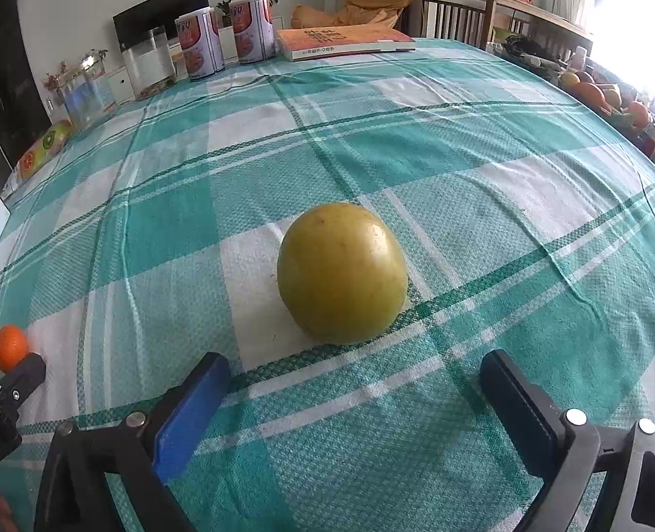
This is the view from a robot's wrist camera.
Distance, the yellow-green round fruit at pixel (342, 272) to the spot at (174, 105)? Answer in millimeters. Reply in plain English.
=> Roughly 368 millimeters.
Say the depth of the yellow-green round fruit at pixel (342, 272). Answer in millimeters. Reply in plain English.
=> 88 millimeters, roughly.
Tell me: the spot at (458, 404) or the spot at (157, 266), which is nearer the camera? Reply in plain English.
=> It's the spot at (458, 404).
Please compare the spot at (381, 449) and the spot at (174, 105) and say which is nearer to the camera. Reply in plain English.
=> The spot at (381, 449) is in front.
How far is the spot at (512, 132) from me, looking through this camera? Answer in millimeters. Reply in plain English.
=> I'd estimate 211 millimeters.
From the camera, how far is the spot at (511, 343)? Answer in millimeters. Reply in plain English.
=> The camera is 106 millimeters from the spot at (511, 343).
